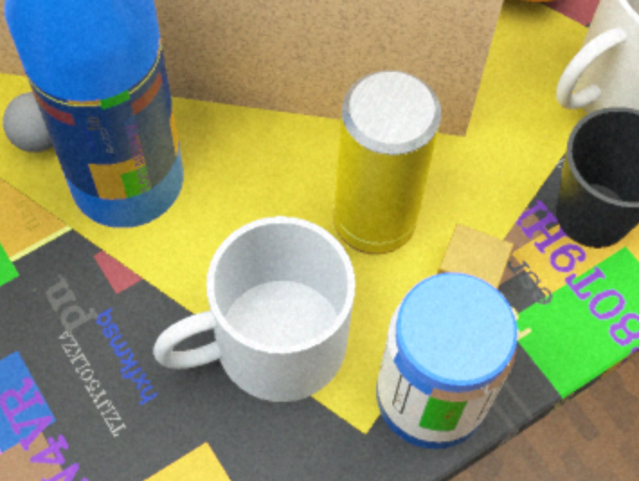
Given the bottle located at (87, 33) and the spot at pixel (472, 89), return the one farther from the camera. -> The spot at pixel (472, 89).
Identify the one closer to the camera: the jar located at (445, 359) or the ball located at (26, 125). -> The jar.
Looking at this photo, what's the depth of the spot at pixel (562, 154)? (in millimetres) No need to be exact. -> 725 mm.
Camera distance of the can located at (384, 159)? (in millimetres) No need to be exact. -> 577 mm.
